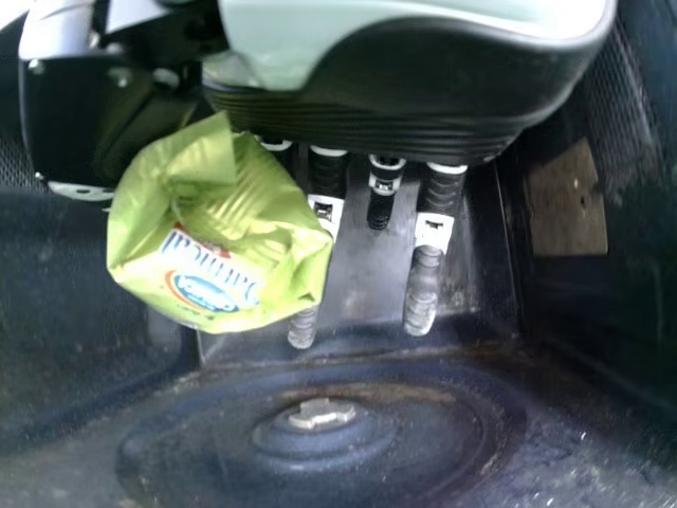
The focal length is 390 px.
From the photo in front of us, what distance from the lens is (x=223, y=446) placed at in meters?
0.179

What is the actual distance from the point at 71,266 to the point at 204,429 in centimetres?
14.1

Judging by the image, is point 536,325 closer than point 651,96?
No

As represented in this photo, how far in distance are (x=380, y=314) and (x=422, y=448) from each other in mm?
207

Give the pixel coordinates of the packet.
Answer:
(212, 228)

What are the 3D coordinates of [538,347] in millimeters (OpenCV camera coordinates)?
(142, 91, 268)

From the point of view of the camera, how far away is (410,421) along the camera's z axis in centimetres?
20.8

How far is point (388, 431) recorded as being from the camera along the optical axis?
19.4cm

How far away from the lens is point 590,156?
0.522 feet

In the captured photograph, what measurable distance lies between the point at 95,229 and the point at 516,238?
0.334 m

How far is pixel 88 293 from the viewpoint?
231mm

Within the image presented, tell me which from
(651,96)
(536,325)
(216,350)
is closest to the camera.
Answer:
(651,96)

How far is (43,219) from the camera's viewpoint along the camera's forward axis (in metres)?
0.197

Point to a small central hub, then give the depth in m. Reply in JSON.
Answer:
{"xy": [322, 413], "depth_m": 0.205}

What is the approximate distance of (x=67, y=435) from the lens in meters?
0.158

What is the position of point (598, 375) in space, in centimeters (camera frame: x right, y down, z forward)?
(12.8, 7.7, 16.9)

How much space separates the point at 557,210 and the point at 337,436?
7.06 inches

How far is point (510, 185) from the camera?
305 millimetres

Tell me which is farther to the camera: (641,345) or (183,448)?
(183,448)
